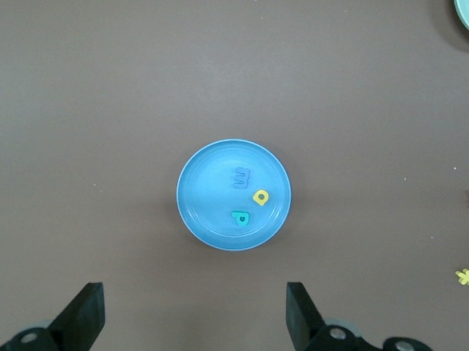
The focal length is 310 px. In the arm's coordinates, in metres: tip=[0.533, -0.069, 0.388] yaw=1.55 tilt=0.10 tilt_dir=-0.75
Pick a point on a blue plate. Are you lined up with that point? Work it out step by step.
Blue plate: at (233, 191)
Spot straight below the gripper: (225, 171)
Offset right in the image ≈ 0.014 m
Offset up in the image ≈ -0.037 m
Image right, in the arm's axes = (cos(yaw), sin(yaw)) = (cos(1.55), sin(1.55)) = (0.021, 1.000)
Image up, in the arm's axes = (-sin(yaw), cos(yaw)) = (-1.000, 0.021)
Move = offset right · image right + offset up · image up = 0.014 · (0.021, 1.000) + (-0.037) · (-1.000, 0.021) = (0.037, 0.013) m
Goal = tip + move = (0.533, -0.069) + (0.037, 0.013) = (0.570, -0.056) m
Distance to move = √(0.037² + 0.013²) = 0.039 m
Lined up (within 0.02 m)? 0.039 ≥ 0.02, so no
